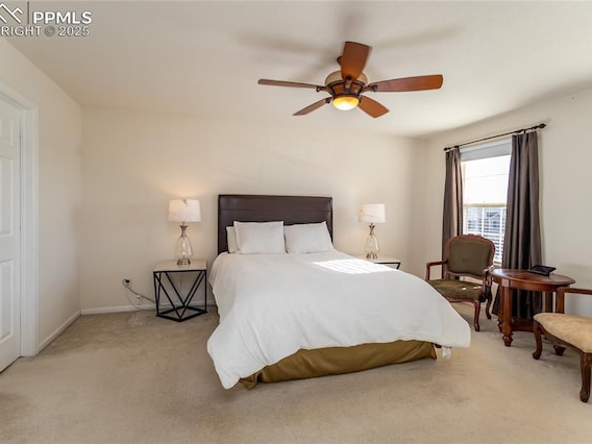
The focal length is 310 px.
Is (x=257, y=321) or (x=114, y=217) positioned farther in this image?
(x=114, y=217)

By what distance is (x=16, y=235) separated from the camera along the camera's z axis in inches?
102

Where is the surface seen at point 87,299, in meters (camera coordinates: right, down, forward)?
(-2.64, 0.98, 3.86)

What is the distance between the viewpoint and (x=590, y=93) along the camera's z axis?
10.1 ft

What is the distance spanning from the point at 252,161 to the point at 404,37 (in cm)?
268

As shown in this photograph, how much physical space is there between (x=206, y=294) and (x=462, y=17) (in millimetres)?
3900

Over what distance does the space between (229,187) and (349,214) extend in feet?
6.42

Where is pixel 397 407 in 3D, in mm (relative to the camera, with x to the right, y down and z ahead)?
(675, 1231, 2048)

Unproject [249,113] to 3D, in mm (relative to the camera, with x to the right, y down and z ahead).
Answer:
(-604, -1414, 3986)

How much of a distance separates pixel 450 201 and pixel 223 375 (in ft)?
13.2

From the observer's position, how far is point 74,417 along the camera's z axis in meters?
1.90

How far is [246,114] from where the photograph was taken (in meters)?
4.03

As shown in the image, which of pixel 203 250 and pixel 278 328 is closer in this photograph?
pixel 278 328

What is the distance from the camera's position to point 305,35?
2.23 metres

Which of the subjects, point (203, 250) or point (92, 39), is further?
point (203, 250)

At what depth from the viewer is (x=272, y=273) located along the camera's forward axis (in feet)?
8.70

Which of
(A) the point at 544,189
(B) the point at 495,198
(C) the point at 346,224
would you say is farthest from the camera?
(C) the point at 346,224

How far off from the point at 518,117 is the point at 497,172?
0.72 metres

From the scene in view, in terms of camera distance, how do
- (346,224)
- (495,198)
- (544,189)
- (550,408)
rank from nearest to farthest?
(550,408)
(544,189)
(495,198)
(346,224)

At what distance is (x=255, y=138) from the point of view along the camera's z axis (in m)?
4.45

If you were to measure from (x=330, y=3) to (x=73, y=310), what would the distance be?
4.08 meters

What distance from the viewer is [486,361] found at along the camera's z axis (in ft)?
8.86

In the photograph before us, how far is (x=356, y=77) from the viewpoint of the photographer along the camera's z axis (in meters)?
2.23
